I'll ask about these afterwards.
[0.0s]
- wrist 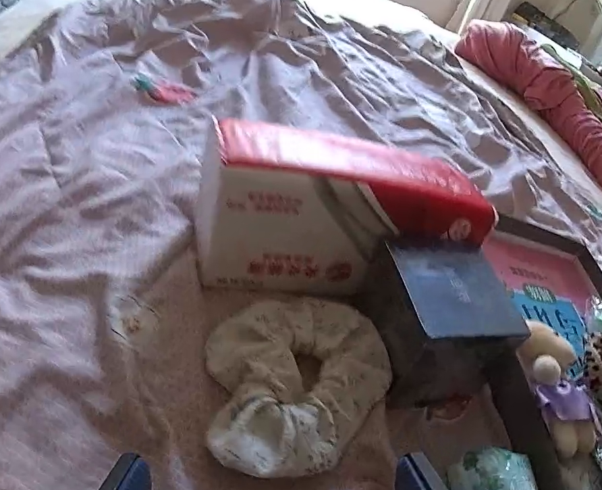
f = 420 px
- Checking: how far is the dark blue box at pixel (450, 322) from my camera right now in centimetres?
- 19.2 centimetres
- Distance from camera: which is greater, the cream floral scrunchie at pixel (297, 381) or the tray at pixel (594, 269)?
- the tray
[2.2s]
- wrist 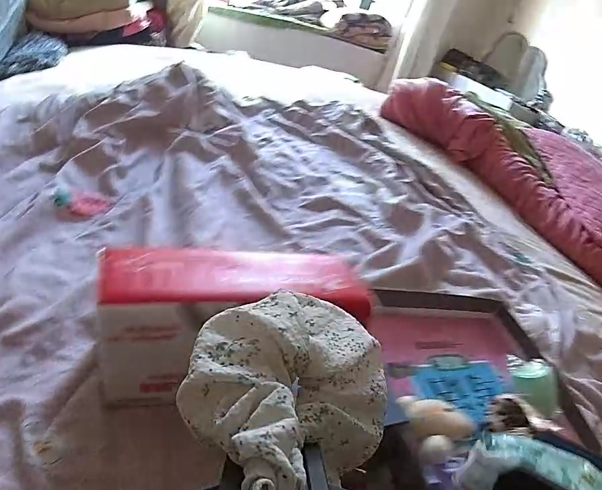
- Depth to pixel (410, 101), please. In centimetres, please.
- 119.2 centimetres
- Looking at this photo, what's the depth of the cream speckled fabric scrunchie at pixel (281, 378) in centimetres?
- 11.2 centimetres
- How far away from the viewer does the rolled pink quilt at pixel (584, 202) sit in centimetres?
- 87.3 centimetres
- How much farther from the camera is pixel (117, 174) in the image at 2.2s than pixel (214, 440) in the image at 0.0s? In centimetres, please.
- 33.2 centimetres
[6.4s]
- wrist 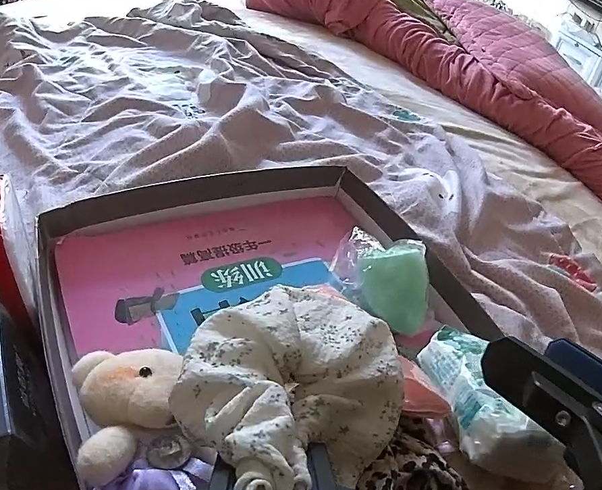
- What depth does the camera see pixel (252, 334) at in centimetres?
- 11.8 centimetres
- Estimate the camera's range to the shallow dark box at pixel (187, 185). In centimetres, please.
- 26.3 centimetres
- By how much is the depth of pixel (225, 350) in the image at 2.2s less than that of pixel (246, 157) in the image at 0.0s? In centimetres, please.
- 8.9 centimetres
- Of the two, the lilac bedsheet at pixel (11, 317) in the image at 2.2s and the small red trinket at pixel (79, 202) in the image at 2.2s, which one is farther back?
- the small red trinket
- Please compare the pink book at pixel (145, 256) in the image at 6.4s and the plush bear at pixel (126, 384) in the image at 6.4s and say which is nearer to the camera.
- the plush bear
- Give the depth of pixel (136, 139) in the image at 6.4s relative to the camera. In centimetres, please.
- 34.8 centimetres
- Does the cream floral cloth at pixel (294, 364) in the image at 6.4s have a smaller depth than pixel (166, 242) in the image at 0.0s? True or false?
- true
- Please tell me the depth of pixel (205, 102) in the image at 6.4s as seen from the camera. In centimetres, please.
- 45.3 centimetres
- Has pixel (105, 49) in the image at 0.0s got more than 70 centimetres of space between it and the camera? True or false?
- false
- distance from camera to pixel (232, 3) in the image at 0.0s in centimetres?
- 56.9 centimetres
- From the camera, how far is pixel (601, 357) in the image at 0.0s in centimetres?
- 23.2 centimetres
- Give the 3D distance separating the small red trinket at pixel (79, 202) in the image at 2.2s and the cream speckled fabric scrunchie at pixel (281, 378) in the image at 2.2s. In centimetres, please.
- 40.2 centimetres
